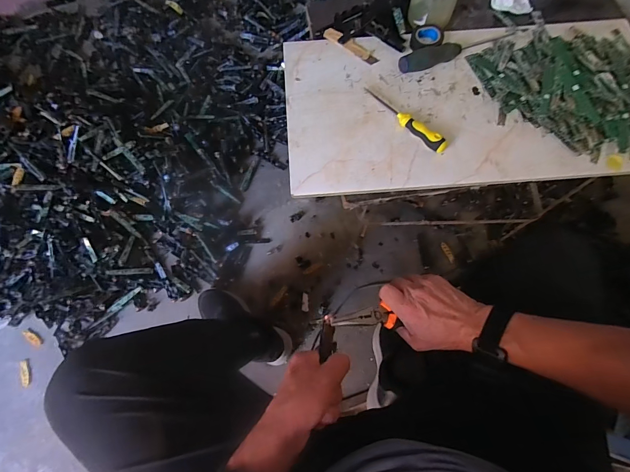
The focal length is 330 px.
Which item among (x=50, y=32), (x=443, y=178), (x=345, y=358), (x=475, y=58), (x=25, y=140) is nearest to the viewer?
(x=345, y=358)

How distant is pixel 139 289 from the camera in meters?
0.82

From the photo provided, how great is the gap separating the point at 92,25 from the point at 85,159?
24.30 inches

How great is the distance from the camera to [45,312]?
0.79 m

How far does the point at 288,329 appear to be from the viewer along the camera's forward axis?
2.638 feet

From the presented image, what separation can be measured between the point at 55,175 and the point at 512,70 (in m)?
0.96

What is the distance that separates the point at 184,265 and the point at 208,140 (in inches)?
13.76

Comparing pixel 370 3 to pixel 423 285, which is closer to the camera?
pixel 423 285

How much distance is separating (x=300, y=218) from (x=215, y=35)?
690 millimetres

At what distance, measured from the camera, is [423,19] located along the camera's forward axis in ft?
1.77

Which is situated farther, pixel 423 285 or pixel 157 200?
pixel 157 200

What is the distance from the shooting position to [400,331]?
0.42 meters

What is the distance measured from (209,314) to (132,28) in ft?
3.20

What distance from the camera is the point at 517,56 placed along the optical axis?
51.9cm

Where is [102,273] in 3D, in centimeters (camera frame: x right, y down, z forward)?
(-52.0, 9.1, 80.6)

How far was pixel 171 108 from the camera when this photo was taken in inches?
36.57

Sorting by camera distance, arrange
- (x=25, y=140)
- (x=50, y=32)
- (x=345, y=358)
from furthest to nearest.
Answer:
(x=50, y=32) > (x=25, y=140) > (x=345, y=358)

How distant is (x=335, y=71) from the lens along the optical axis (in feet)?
1.73

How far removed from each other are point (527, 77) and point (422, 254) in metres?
0.49

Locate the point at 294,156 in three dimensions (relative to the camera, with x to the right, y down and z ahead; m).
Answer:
(-0.030, -0.115, 0.476)

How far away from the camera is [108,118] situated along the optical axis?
78.6cm

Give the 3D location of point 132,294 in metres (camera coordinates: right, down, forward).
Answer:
(-0.456, 0.145, 0.820)

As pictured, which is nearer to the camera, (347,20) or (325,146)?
(325,146)
